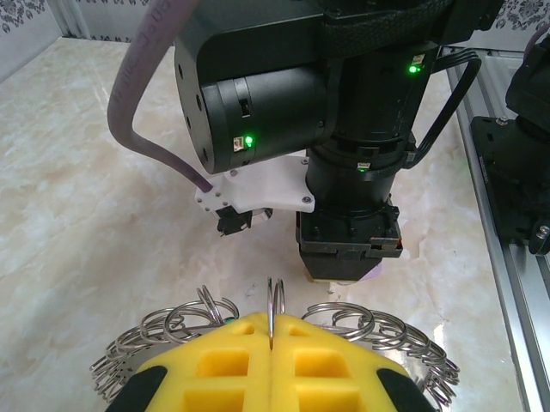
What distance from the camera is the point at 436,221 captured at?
13.65 inches

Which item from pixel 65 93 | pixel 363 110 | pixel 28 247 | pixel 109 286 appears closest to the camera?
pixel 363 110

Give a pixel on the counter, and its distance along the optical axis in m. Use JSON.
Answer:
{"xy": [94, 215], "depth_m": 0.363}

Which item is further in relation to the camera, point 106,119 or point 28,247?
point 106,119

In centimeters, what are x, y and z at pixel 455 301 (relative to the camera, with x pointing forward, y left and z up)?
(29.1, -16.2, -8.1)

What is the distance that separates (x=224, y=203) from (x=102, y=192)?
229mm

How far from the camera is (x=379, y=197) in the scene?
0.206 meters

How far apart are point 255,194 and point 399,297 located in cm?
17.1

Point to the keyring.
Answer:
(344,322)

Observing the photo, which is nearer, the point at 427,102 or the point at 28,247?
the point at 28,247

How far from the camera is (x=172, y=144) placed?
0.435m

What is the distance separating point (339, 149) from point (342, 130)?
1.3 cm

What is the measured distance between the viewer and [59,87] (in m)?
0.532

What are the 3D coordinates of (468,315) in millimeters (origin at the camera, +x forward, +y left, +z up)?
(283, -169, -90)

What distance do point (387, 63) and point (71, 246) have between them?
332 mm

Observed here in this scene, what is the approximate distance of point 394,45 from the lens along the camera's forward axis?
5.32 inches

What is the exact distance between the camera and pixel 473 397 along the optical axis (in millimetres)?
244

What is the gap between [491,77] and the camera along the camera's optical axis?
1.692 ft

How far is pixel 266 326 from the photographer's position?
82 mm
